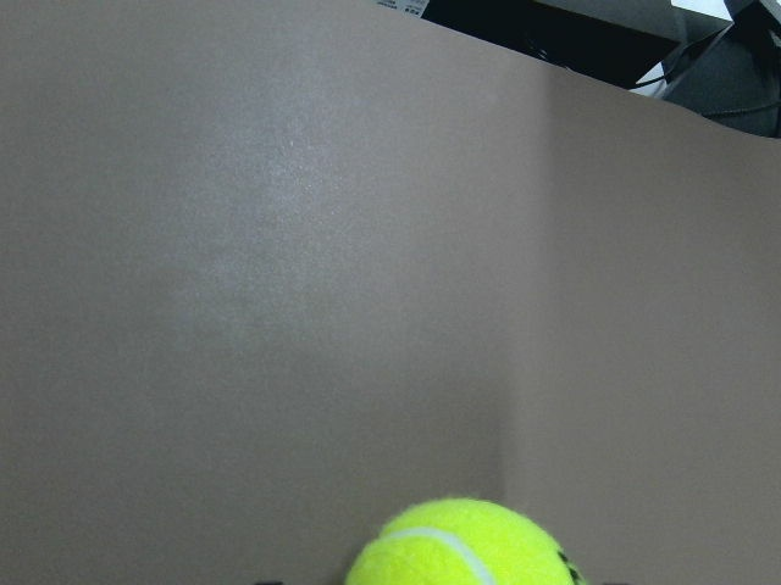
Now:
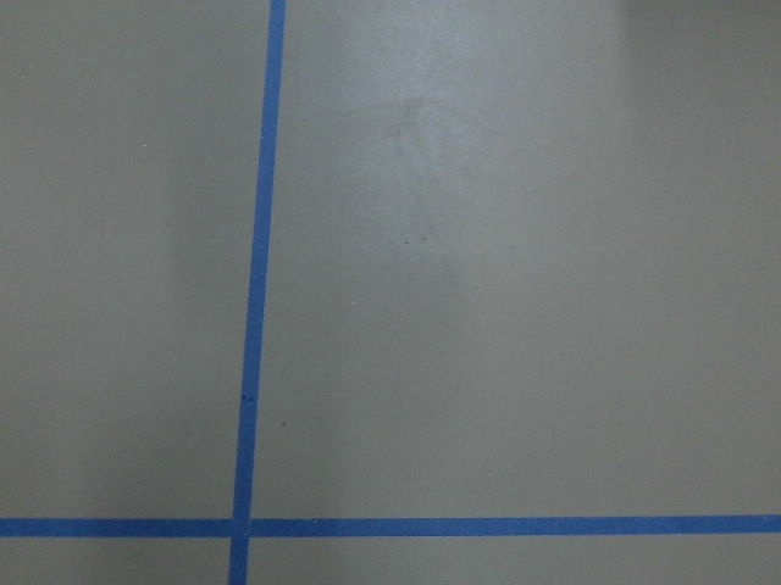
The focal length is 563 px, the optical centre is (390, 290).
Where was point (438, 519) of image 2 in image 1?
out of view
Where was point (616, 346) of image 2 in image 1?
out of view
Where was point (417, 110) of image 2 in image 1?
[174, 294]
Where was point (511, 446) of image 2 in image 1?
out of view
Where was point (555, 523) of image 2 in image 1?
out of view
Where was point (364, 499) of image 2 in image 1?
out of view
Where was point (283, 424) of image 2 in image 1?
out of view
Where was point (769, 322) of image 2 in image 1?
out of view
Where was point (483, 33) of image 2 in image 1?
[328, 176]
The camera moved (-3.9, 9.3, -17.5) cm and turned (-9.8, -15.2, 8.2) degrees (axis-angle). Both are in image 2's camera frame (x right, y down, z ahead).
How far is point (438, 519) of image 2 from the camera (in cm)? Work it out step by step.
Same point in image 1: out of view, so can't triangulate
Depth by eye ≈ 32.5 cm
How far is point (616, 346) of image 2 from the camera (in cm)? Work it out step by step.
Same point in image 1: out of view, so can't triangulate
Depth by eye ≈ 34.8 cm
